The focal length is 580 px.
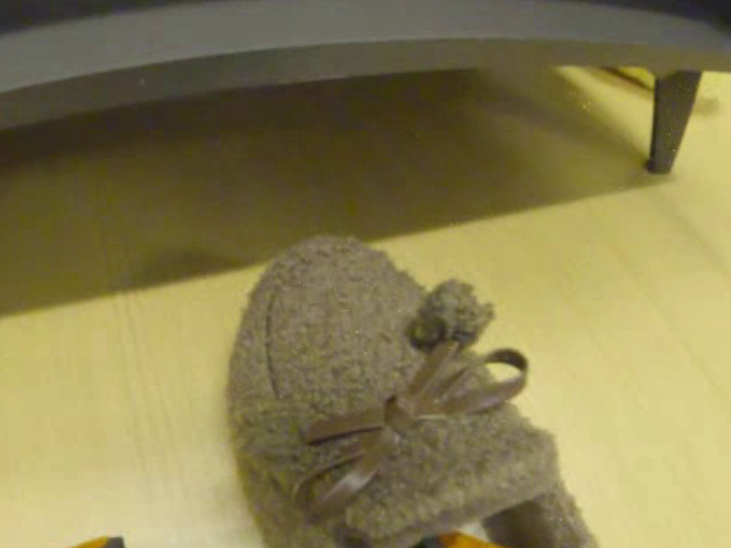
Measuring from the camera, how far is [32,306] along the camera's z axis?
21.2 centimetres

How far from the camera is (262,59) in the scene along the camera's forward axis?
6.28 inches

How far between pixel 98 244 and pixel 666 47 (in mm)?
286

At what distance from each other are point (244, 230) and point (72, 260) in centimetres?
8.2

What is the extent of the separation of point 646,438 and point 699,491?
40mm

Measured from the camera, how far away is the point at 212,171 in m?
0.282

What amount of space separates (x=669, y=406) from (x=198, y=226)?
23.8 cm

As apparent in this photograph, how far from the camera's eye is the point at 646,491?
198 mm

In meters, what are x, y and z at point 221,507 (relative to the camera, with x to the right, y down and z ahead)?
(-0.046, 0.091, 0.174)

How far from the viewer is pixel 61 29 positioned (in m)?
0.154

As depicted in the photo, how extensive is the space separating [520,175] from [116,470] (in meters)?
0.265

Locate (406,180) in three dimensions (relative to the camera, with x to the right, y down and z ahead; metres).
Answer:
(0.022, -0.055, 0.296)

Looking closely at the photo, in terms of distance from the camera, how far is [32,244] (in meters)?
0.232

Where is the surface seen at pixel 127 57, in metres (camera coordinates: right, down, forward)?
(-0.068, -0.073, 0.146)

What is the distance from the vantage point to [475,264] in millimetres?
264

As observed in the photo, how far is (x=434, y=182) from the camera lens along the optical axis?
0.981ft

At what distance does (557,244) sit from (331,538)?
0.201 meters

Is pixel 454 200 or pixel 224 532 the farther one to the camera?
pixel 454 200

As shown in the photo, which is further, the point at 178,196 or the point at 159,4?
the point at 178,196

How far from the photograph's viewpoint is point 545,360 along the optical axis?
235 millimetres

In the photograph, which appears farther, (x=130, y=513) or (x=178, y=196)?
(x=178, y=196)
